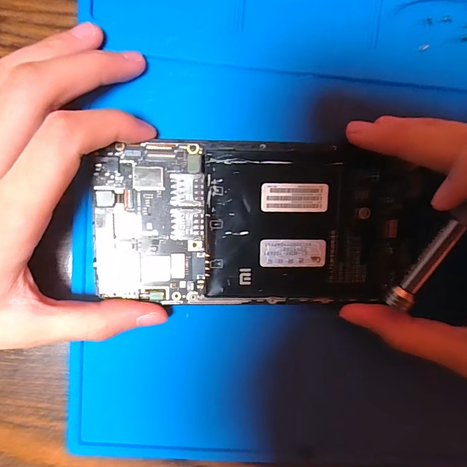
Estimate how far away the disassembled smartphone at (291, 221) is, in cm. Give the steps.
Opposite edges: (93, 221), (447, 221)
Actual size across the view ≈ 16.1 cm
Size in pixels = 447 − 93 = 354 px
Focal length ≈ 340 px
Depth = focal length × actual size ÷ size in pixels = 340 × 16.1 ÷ 354 = 15.5 cm
